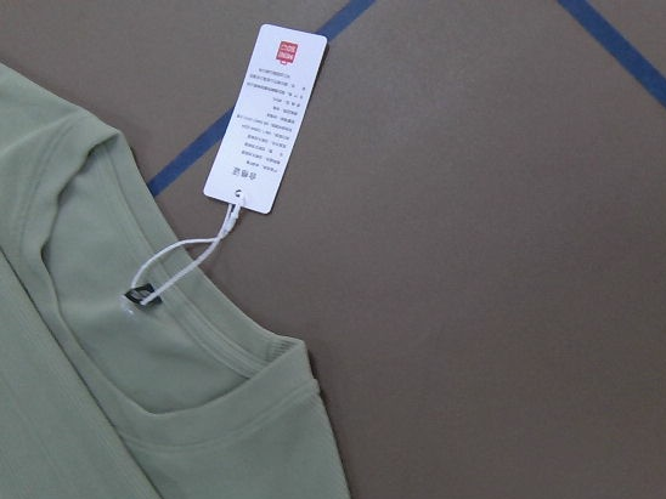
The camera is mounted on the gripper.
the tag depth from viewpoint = 30 centimeters
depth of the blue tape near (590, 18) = 28 centimeters
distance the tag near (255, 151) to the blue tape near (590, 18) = 18 centimeters
